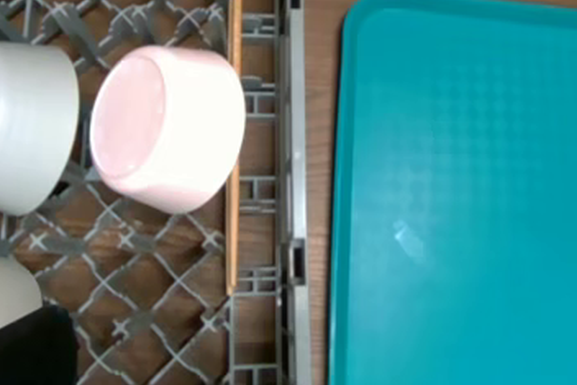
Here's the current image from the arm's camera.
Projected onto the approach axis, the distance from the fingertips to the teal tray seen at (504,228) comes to twelve inches.
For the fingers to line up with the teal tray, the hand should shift six inches right.
